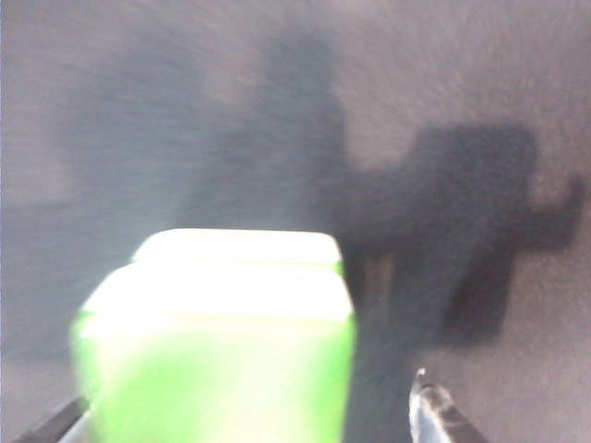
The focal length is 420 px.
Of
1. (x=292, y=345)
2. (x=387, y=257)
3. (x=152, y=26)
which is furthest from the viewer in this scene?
(x=387, y=257)

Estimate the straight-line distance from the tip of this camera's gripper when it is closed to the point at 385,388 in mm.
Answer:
51

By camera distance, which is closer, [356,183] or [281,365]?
[281,365]

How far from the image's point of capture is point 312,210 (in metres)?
0.107

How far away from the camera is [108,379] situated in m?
0.071

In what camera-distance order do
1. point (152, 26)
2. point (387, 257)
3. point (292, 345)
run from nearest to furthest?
1. point (292, 345)
2. point (152, 26)
3. point (387, 257)

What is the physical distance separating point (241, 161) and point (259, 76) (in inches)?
0.80

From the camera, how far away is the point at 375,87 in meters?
0.097

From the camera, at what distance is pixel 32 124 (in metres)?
0.097

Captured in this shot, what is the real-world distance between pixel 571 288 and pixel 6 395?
0.551 ft

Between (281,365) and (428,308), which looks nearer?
(281,365)

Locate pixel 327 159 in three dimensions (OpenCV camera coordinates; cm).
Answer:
(0.6, -1.6, 10.3)

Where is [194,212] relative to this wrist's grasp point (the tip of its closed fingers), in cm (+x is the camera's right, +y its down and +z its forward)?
(-1.8, -4.0, 1.1)

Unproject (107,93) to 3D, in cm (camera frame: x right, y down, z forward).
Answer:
(-4.4, -2.9, 9.5)

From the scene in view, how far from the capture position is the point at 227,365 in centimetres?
7.1

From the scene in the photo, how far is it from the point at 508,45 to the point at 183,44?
7.3 centimetres

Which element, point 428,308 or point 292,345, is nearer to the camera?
point 292,345

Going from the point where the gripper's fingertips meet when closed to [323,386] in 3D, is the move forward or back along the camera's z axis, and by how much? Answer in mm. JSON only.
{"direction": "back", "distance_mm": 22}

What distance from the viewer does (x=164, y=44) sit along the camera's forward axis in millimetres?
92

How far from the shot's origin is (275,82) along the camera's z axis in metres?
0.096

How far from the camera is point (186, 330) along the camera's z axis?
2.70 inches

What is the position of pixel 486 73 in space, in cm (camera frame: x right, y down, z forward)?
(4.2, -3.5, 9.8)

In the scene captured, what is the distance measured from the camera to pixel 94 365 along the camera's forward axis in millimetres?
71

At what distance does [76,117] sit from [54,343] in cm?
6.5

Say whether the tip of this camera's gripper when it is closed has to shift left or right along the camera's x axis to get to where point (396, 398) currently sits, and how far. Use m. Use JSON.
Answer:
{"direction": "right", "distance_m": 0.038}

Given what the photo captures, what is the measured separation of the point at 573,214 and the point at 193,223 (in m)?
0.100

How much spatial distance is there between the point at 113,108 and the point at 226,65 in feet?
0.092
